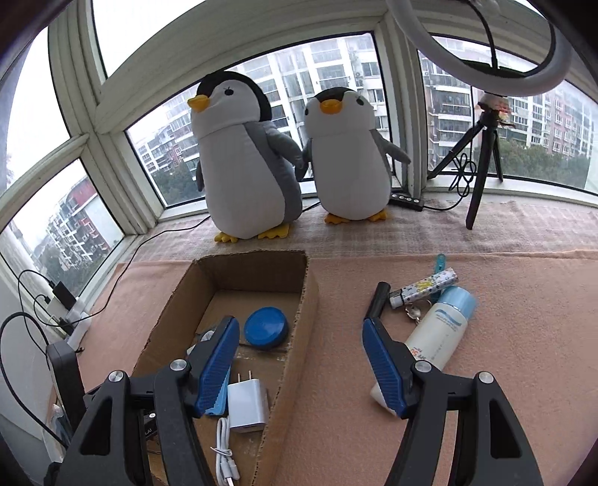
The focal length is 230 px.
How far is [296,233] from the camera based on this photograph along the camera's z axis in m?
0.392

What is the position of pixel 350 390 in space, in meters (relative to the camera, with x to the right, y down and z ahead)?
(0.048, 0.124, 0.192)

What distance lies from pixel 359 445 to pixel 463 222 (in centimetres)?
34.9

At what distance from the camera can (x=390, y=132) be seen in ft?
1.161

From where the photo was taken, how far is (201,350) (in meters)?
0.083

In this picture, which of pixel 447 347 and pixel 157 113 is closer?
pixel 447 347

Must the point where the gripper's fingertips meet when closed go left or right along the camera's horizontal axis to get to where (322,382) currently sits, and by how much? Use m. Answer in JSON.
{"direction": "right", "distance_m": 0.021}

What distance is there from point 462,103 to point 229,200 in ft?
1.517

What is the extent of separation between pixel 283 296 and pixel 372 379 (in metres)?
0.147

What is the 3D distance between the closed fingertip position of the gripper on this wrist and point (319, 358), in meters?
0.118

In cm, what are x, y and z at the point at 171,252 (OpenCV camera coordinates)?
(-29.2, -1.7, 46.6)

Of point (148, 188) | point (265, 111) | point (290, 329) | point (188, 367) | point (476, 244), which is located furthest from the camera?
point (148, 188)

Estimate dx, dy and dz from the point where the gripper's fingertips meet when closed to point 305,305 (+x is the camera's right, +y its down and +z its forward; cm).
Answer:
(0.4, 0.5, 7.8)

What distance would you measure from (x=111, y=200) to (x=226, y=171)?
1.539 feet

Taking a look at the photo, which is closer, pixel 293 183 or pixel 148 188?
pixel 293 183

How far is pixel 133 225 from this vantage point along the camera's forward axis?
56.4 centimetres

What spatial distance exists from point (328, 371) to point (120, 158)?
69.9 centimetres

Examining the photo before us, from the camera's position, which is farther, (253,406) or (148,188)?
(148,188)

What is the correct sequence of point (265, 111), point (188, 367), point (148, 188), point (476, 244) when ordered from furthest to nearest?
1. point (148, 188)
2. point (265, 111)
3. point (476, 244)
4. point (188, 367)

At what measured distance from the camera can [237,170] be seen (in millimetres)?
328

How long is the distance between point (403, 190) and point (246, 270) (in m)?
0.320

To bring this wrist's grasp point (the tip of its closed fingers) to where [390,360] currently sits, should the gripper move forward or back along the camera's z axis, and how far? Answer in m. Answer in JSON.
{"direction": "back", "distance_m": 0.052}

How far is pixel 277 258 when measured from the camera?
26.1 centimetres

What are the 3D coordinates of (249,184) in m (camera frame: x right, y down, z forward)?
(-0.079, -0.117, 0.340)

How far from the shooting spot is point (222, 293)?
0.320m

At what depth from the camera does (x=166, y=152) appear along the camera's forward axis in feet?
1.588

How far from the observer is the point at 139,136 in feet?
1.463
